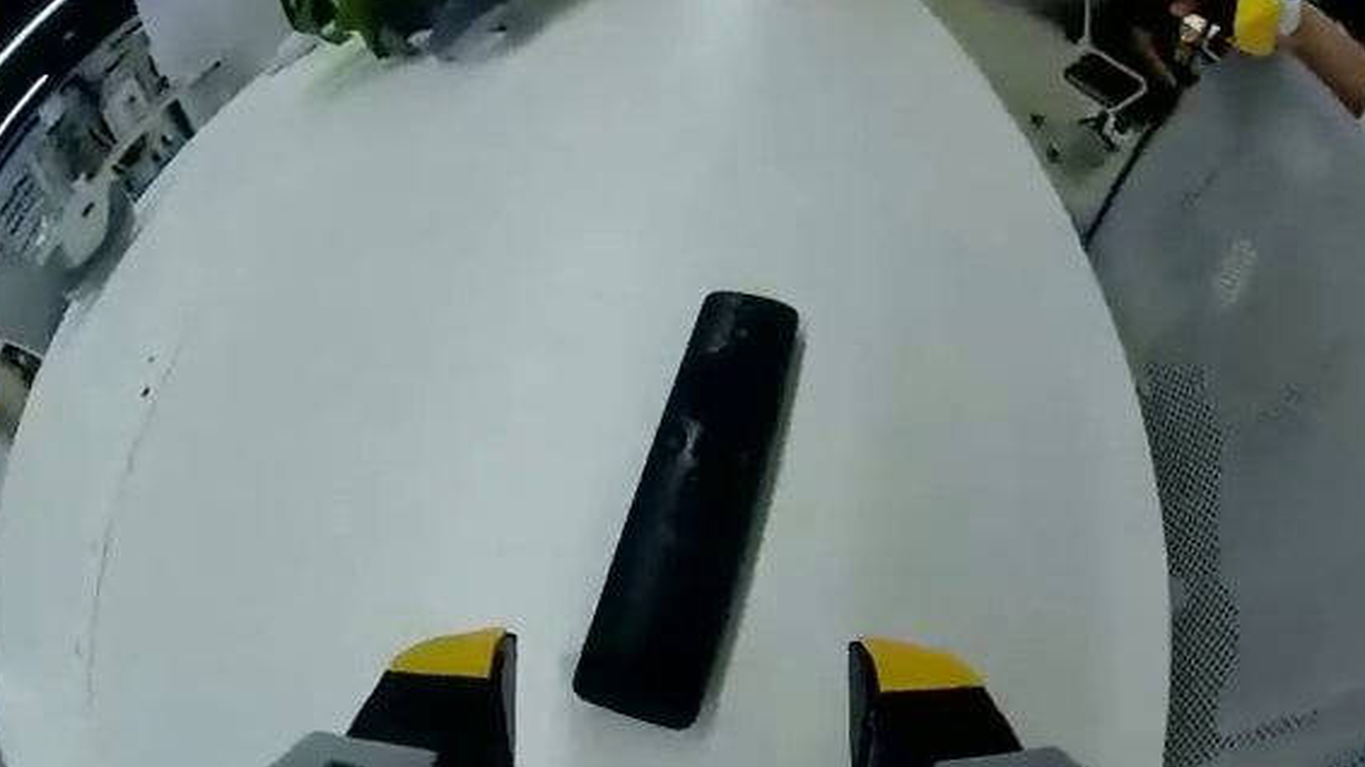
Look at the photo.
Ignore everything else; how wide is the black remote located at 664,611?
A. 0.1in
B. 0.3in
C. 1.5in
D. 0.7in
C
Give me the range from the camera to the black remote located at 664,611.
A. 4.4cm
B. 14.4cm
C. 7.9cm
B
